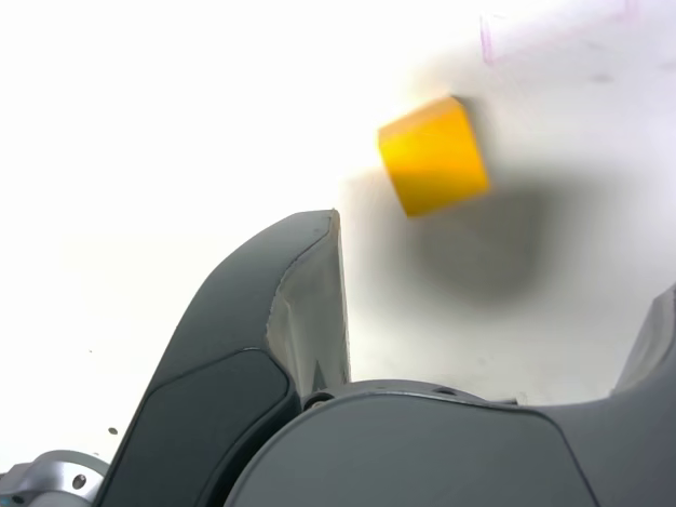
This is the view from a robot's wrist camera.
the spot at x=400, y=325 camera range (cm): 28
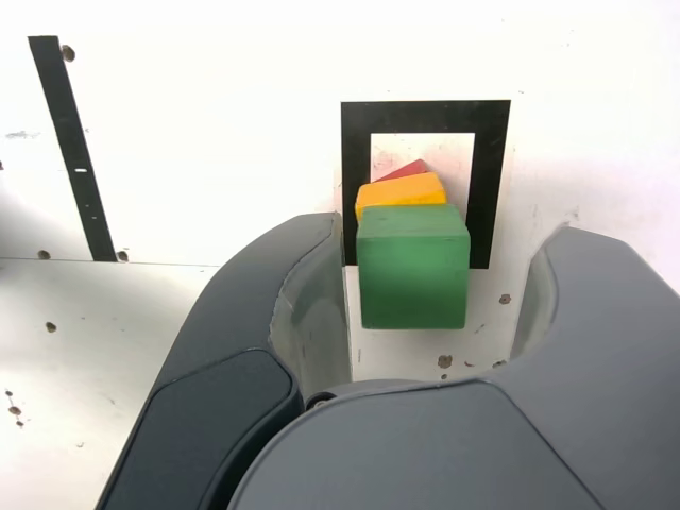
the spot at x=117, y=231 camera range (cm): 30
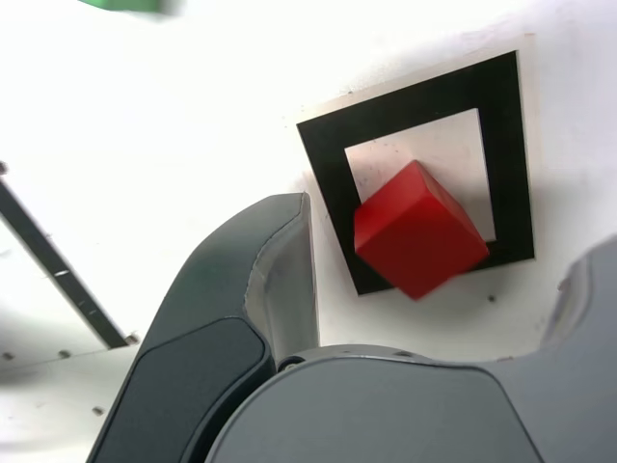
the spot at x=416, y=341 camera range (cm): 24
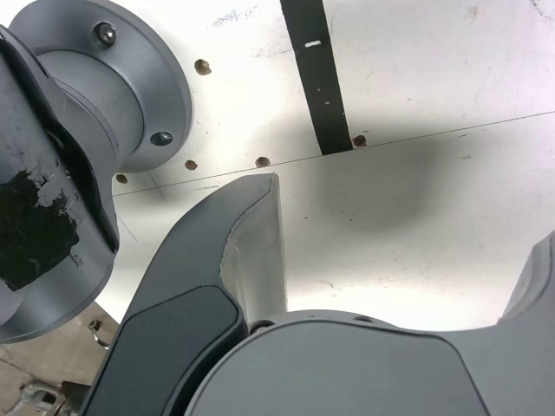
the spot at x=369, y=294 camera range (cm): 31
